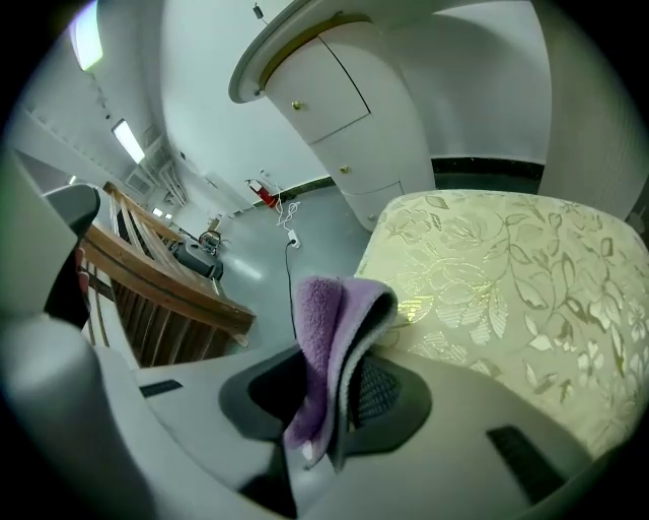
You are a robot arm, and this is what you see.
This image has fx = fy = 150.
[INFO] nearest to cam (the purple cloth at (330, 339)|the surface at (273, 299)): the purple cloth at (330, 339)
[INFO] distance between the surface at (298, 238) and the purple cloth at (330, 339): 1.089m
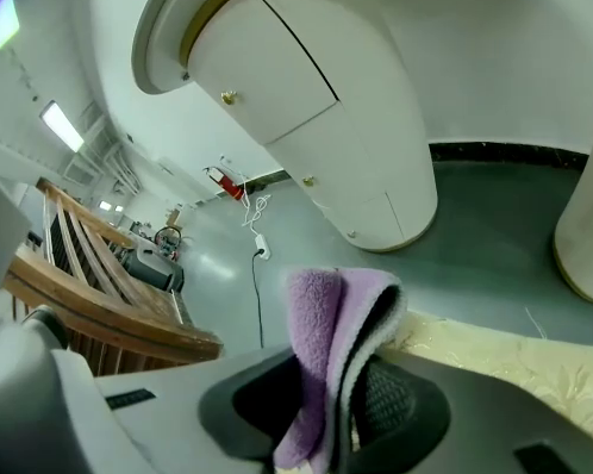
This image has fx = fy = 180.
[INFO] nearest to cam (the surface at (178, 299)|the folded purple cloth at (331, 343)): the folded purple cloth at (331, 343)
[INFO] distance between the surface at (235, 285) and the folded purple cloth at (331, 343): 1.149m
